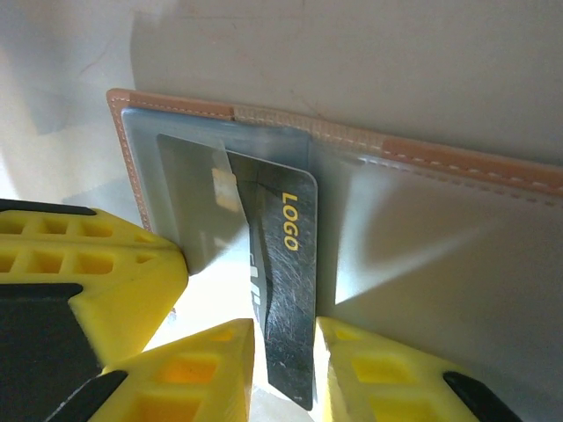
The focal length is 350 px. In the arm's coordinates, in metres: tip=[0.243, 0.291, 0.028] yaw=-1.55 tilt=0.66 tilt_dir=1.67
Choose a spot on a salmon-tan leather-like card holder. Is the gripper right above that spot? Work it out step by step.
Salmon-tan leather-like card holder: at (440, 157)
Where the gripper would land: (295, 323)
Offset right in the picture ≈ 0.026 m
Offset up in the picture ≈ 0.053 m
Picture right, in the arm's axes = (cos(yaw), sin(yaw)) = (cos(-1.55), sin(-1.55)) = (0.021, -1.000)
Picture up, in the arm's axes = (-sin(yaw), cos(yaw)) = (1.000, 0.021)
Move = offset right · picture right + offset up · picture up = 0.026 · (0.021, -1.000) + 0.053 · (1.000, 0.021) = (0.054, -0.025) m
Target = tip + move = (0.243, 0.291) + (0.054, -0.025) = (0.297, 0.266) m
Distance to move = √(0.054² + (-0.025)²) = 0.060 m
Lined up (within 0.02 m)? 0.060 ≥ 0.02, so no
